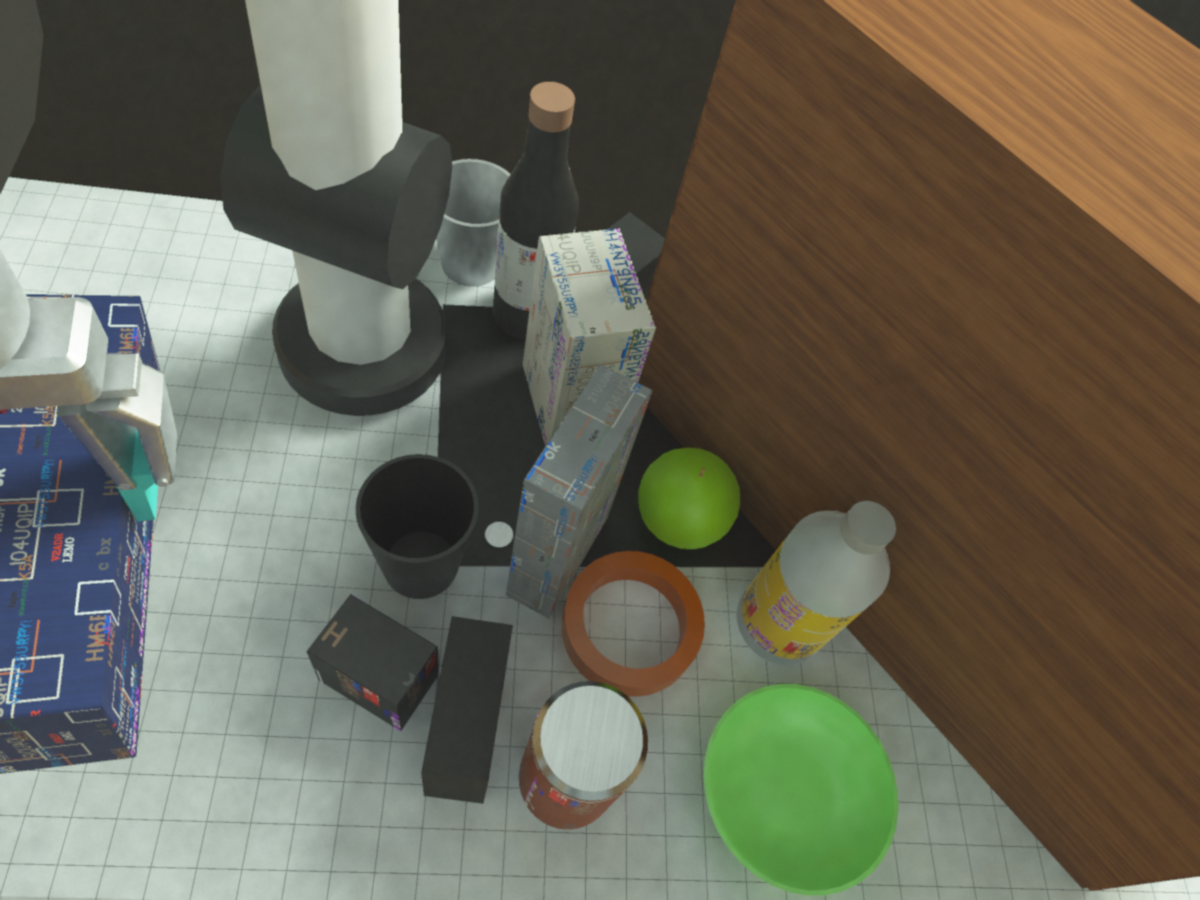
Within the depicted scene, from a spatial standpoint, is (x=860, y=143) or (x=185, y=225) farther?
(x=185, y=225)

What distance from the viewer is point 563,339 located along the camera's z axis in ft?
2.031

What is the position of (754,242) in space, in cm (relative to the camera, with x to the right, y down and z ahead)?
(9.6, -12.9, 56.1)

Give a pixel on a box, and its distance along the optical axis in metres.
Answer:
(466, 710), 0.544 metres

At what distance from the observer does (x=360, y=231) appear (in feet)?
1.834

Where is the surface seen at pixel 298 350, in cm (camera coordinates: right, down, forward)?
(-23.7, -7.8, 70.8)

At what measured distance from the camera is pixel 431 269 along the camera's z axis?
0.814 m

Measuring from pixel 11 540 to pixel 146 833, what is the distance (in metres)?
0.271

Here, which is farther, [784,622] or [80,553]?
[784,622]

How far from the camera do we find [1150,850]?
55.0cm

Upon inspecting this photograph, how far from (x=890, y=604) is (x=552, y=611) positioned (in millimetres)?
241

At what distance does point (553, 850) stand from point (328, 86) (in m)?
0.484

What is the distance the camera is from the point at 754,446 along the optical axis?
0.673 metres

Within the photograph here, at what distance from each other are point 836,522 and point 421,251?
33.6 centimetres

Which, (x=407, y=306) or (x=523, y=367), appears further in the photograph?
(x=523, y=367)

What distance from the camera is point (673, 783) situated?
619 mm

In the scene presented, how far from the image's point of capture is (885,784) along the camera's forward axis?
0.617 metres

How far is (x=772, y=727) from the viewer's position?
0.642m
